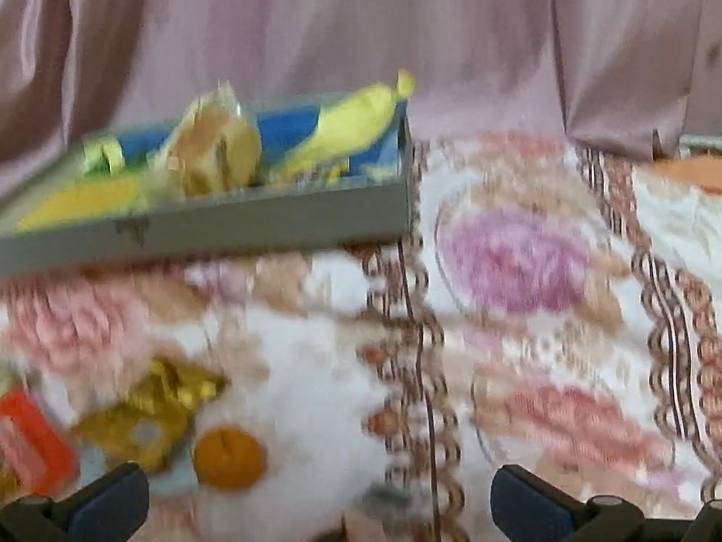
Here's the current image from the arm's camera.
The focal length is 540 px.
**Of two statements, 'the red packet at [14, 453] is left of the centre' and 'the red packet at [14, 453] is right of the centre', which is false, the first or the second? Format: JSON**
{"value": "the second"}

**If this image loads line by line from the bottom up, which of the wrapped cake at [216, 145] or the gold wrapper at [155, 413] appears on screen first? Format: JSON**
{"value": "the gold wrapper"}

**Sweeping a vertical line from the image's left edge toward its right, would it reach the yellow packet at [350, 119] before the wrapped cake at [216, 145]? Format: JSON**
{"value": "no"}

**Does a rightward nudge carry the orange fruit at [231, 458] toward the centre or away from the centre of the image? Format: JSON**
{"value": "toward the centre"}

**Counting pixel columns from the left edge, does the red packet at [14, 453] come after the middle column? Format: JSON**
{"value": "no"}

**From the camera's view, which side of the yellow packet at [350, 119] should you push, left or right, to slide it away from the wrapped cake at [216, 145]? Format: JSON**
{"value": "left"}

